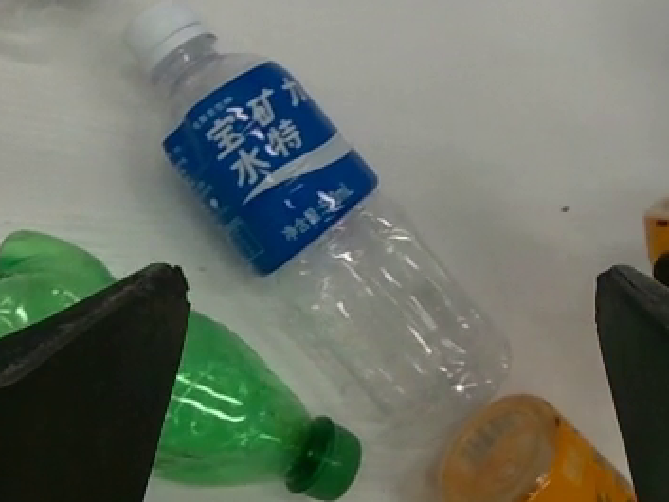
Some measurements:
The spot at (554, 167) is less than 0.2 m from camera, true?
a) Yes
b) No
b
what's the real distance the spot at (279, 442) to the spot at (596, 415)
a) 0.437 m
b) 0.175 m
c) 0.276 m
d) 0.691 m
b
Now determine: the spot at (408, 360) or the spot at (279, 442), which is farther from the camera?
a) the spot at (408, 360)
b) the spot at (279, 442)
a
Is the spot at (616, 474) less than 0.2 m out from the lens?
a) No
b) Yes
a
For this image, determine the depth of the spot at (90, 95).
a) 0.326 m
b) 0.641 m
a
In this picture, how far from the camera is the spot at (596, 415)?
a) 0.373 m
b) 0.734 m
a
